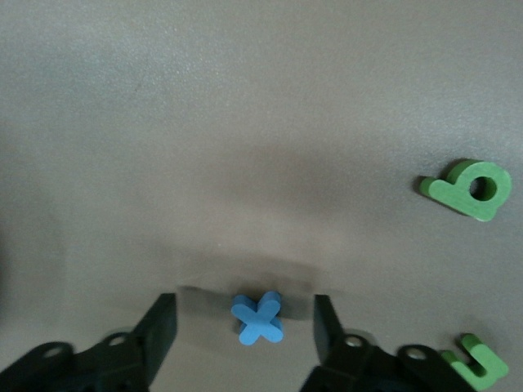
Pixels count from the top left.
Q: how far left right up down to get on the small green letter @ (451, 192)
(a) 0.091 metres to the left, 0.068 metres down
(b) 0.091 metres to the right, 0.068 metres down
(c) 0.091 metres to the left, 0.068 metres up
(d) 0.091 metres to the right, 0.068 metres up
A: d
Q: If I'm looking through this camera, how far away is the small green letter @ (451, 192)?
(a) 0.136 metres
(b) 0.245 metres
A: a
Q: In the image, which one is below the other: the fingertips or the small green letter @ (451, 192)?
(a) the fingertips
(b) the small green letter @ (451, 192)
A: a
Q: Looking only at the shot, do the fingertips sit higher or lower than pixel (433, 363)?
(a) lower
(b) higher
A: b
